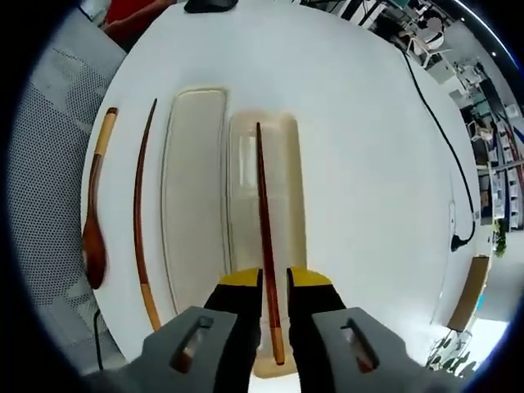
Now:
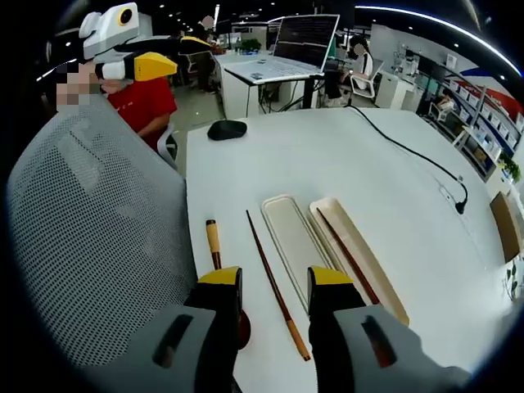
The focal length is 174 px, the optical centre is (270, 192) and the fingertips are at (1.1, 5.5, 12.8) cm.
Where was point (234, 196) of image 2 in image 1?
[158, 77]
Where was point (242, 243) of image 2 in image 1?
[128, 145]
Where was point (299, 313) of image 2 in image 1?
[159, 275]
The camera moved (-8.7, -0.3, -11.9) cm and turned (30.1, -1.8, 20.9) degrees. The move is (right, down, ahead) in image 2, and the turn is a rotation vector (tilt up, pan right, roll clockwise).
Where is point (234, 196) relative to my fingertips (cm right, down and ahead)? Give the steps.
Same point in image 1: (158, 77)
Lens distortion: too large to triangulate
Depth by eye ~ 29.2 cm
Right of the camera = (x - centre x) * depth / focal length = (234 - 270) * 29.2 / 174 = -6.0 cm
Down from the camera = (y - centre y) * depth / focal length = (196 - 192) * 29.2 / 174 = 0.7 cm
Offset = (right, down, depth) - fingertips = (-6.0, 0.7, 29.2) - (1.1, 5.5, 12.8) = (-7.1, -4.8, 16.4) cm
Between the fingers? no
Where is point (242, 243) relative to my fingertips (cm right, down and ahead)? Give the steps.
Same point in image 1: (128, 145)
Lens distortion: too large to triangulate
Depth by eye ~ 23.6 cm
Right of the camera ~ -3.9 cm
Down from the camera ~ 7.3 cm
Offset = (right, down, depth) - fingertips = (-3.9, 7.3, 23.6) - (1.1, 5.5, 12.8) = (-5.0, 1.8, 10.8) cm
Between the fingers? no
